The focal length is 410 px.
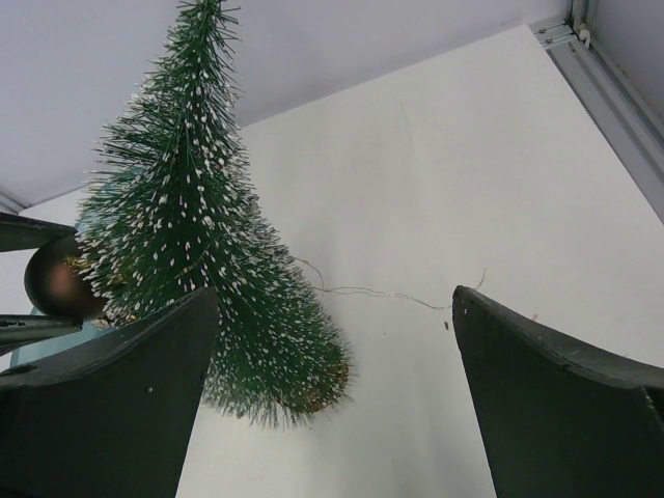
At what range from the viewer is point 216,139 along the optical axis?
0.454 feet

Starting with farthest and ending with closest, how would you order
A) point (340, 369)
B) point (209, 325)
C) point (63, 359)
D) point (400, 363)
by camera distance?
point (400, 363) > point (340, 369) > point (209, 325) > point (63, 359)

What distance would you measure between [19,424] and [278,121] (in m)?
0.724

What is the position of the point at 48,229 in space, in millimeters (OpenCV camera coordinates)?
(-152, -11, 211)

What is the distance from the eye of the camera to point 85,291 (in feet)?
0.674

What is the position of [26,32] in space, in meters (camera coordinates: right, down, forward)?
(-0.483, -0.341, 0.627)

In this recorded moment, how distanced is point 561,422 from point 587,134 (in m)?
0.528

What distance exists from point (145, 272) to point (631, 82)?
659 mm

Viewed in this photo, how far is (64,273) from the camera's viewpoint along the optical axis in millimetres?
204

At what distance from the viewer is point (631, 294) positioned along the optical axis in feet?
1.274

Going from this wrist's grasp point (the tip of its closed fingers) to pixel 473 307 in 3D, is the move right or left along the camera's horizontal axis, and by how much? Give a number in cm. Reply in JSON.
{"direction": "right", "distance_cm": 4.5}

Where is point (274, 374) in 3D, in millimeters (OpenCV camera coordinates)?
(-40, 78, 259)

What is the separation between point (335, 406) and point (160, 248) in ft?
1.061

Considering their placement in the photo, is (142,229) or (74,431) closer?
(74,431)

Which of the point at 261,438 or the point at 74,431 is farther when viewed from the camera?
the point at 261,438

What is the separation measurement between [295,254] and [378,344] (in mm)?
179

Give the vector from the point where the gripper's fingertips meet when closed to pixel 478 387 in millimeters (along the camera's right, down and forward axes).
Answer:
(45, 25, -26)

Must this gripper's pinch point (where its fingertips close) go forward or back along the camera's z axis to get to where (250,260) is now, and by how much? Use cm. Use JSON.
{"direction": "forward", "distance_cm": 3.5}

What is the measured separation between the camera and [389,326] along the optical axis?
0.456 metres

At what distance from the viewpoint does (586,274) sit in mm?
412

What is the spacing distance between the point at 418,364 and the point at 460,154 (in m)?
0.292

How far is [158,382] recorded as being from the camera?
102 millimetres

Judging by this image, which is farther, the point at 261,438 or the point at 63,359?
the point at 261,438

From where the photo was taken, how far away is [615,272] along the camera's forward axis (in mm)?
403

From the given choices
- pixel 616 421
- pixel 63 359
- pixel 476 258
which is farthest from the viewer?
pixel 476 258

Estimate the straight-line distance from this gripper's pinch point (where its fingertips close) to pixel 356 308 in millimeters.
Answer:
338

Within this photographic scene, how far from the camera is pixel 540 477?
0.285ft
